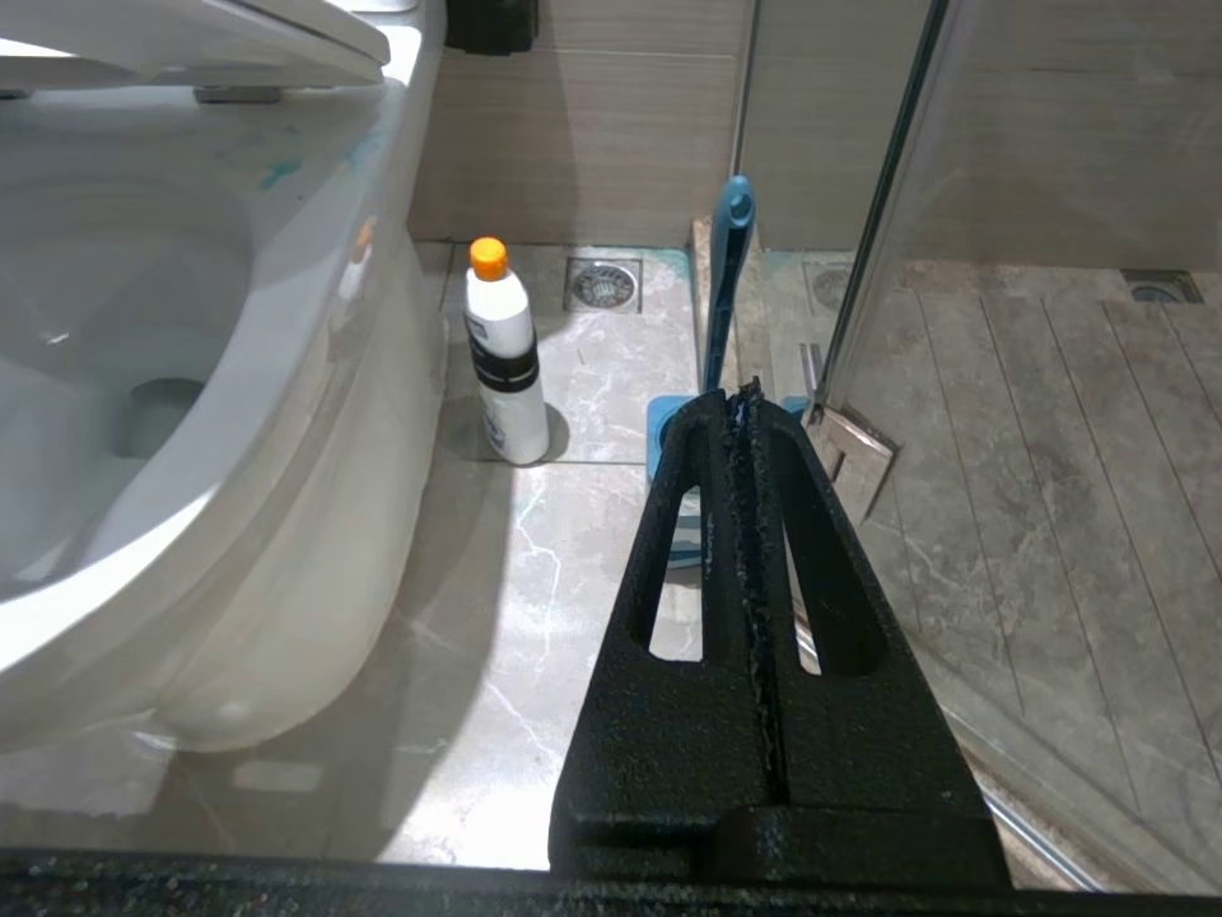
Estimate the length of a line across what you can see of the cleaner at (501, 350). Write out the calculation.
Actual size ≈ 6.2 cm
Edge pixels: (471, 356), (536, 344)
Apparent size = √((536 − 471)² + (356 − 344)²) = 66 px
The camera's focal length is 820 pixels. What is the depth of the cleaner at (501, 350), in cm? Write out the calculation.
Depth = focal length × actual size ÷ apparent size = 820 × 6.2 ÷ 66 = 77.0 cm
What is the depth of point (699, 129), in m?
0.970
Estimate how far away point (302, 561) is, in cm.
59.0
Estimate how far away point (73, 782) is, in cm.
69.5
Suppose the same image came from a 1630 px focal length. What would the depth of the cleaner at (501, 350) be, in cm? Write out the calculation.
Depth = focal length × actual size ÷ apparent size = 1630 × 6.2 ÷ 66 = 153.1 cm
